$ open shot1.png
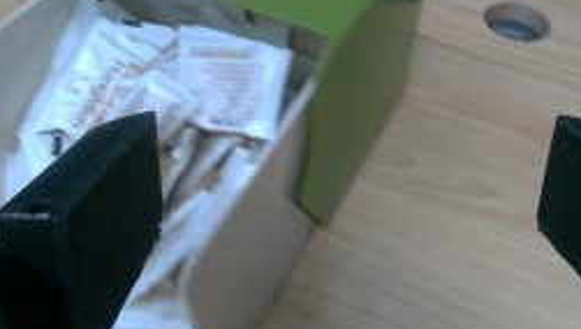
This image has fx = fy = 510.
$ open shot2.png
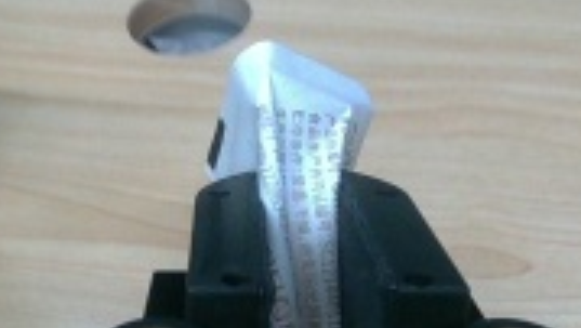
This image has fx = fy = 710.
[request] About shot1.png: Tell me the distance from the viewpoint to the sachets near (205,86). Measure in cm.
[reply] roughly 22.0 cm
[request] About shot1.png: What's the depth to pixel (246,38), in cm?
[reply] roughly 21.9 cm
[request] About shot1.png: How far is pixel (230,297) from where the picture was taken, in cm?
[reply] roughly 18.8 cm
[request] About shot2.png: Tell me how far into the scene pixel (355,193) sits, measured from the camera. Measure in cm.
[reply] roughly 9.7 cm
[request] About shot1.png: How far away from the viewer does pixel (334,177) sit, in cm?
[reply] roughly 24.7 cm
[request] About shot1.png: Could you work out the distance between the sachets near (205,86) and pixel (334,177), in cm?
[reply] roughly 7.6 cm
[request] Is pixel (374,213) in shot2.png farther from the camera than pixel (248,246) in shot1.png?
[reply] no
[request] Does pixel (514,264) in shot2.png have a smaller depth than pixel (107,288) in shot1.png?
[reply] no
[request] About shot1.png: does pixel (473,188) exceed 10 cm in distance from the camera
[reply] yes
